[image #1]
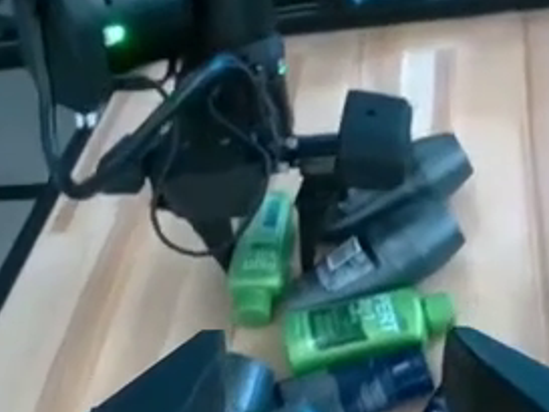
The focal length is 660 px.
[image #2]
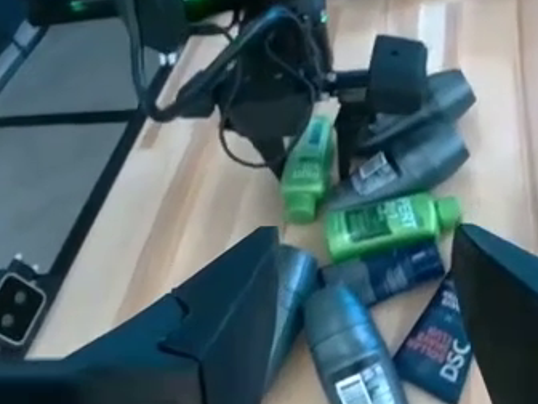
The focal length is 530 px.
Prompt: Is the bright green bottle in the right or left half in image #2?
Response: right

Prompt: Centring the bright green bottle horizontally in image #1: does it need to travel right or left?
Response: left

